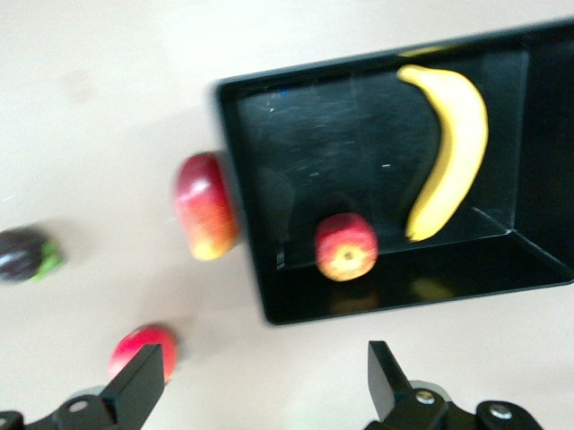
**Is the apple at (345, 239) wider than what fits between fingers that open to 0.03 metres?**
yes

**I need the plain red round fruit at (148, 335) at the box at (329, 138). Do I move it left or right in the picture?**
right

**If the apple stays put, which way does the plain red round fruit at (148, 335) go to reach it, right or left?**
right

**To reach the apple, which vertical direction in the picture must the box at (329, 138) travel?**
down

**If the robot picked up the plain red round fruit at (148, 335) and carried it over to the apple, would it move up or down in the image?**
up

